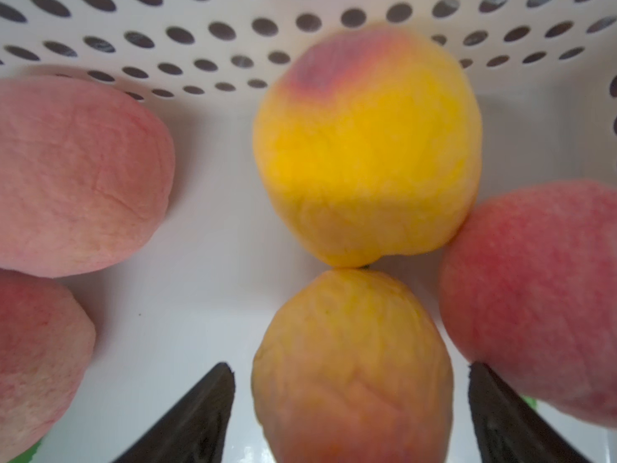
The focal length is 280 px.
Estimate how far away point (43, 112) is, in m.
0.088
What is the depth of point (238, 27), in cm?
9.4
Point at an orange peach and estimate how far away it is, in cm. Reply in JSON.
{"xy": [351, 374], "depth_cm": 7.2}
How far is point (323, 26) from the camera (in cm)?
9.5
